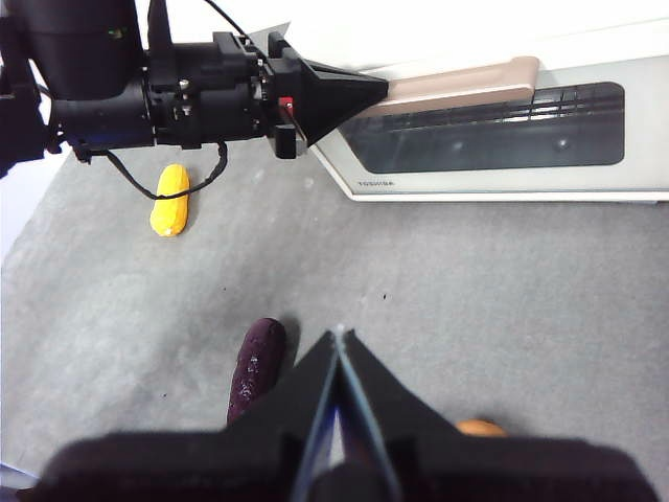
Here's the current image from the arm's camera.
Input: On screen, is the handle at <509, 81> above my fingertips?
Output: Yes.
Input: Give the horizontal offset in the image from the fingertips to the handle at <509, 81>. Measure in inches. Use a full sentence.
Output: The sideways correction needed to align the end effector with the handle at <509, 81> is 4.1 inches right.
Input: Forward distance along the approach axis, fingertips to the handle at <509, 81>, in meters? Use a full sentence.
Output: Looking down the gripper's axis, the fingertips are behind the handle at <509, 81> by 0.197 meters.
